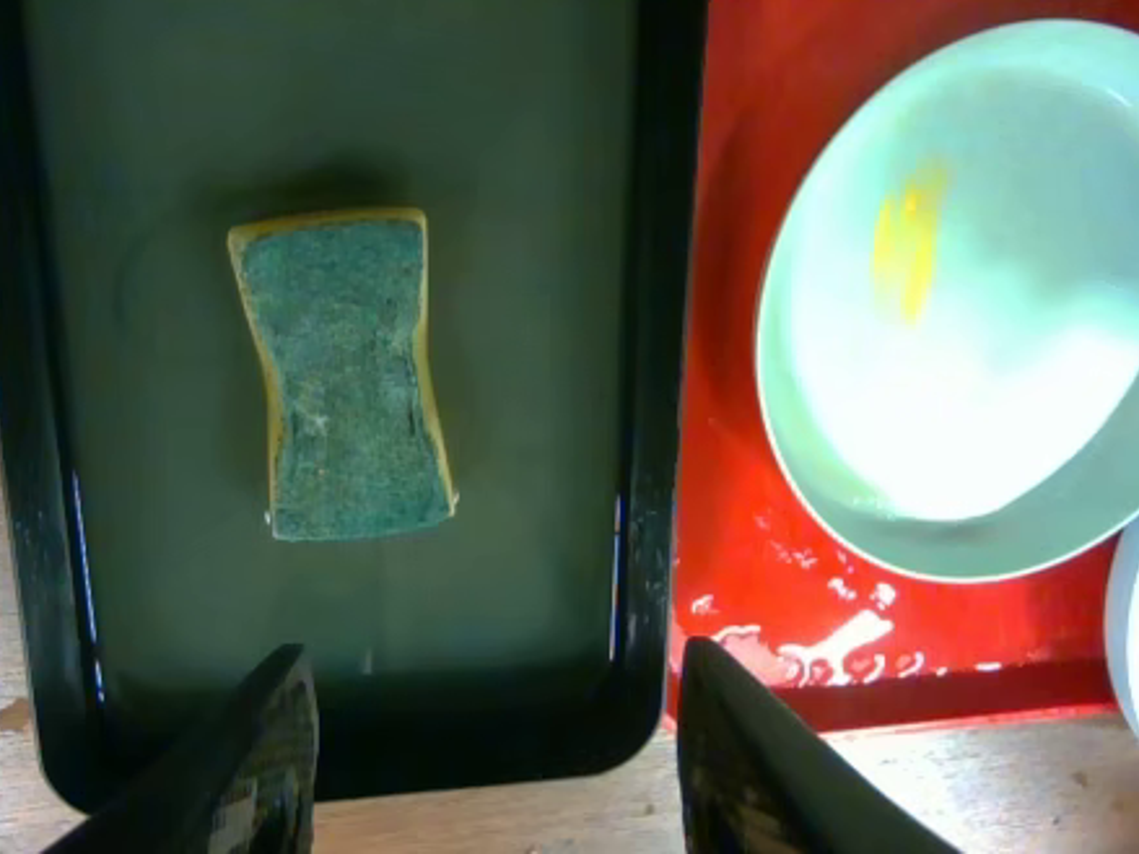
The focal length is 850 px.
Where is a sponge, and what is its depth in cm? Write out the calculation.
Pixel: (330, 268)
Endpoints: (324, 213), (360, 535)
Size in the image = √((360 - 324)² + (535 - 213)²) = 324 px
True size ≈ 9.4 cm
Depth = focal length × true size / size in the image = 850 × 9.4 / 324 = 24.7 cm
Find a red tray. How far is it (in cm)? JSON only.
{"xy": [883, 647], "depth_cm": 32.3}
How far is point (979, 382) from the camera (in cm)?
30.2
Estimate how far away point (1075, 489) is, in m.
0.313
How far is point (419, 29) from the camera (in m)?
0.246
